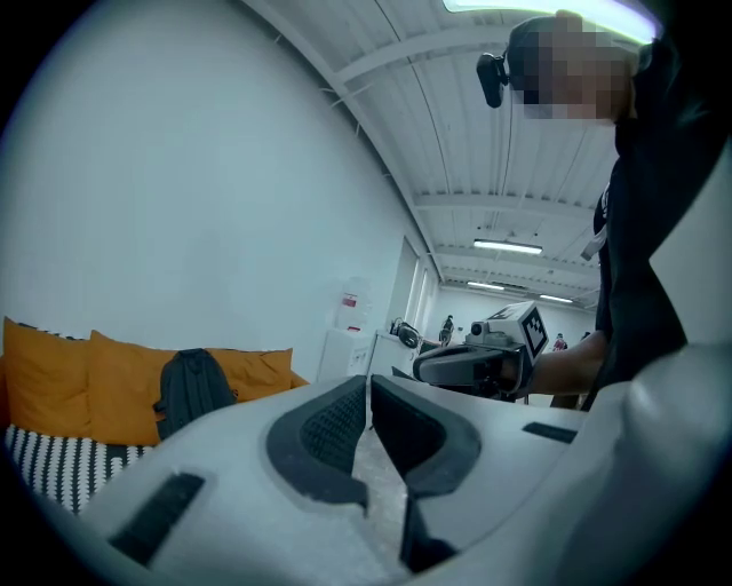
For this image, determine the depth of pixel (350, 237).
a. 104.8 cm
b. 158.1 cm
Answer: b
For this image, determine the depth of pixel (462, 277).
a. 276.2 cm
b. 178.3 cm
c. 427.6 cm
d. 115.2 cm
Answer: c
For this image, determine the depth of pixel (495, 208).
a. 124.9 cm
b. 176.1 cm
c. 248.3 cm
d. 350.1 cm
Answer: b
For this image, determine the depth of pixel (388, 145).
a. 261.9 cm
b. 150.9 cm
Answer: b
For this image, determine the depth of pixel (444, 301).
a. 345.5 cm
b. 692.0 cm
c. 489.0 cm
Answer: c
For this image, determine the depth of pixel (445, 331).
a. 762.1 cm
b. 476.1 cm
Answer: b
